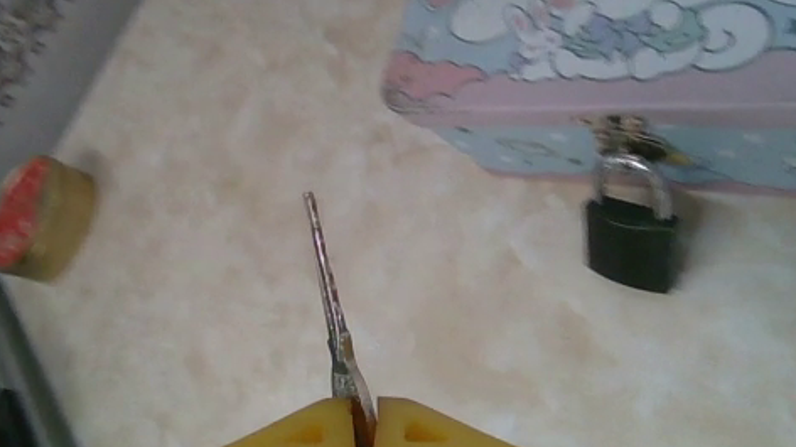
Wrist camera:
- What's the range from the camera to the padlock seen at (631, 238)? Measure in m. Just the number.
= 0.221
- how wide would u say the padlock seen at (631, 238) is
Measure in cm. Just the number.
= 3.0
